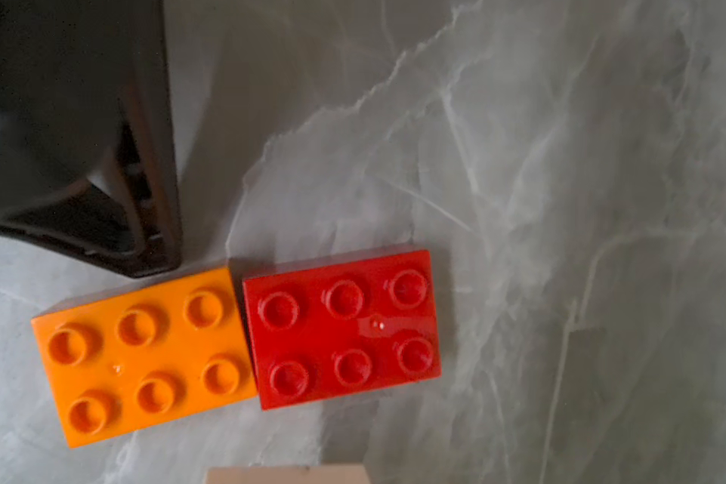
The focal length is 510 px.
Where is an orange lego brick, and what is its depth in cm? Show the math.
Pixel: (143, 356)
Edges: (51, 383), (243, 329)
Size in the image = sqrt((243 - 51)^2 + (383 - 329)^2) = 199 px
Actual size ≈ 4.7 cm
Distance from the camera = focal length * actual size / size in the image = 510 * 4.7 / 199 = 12.0 cm
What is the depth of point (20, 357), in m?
0.14
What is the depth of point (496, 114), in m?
0.15
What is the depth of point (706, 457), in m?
0.17
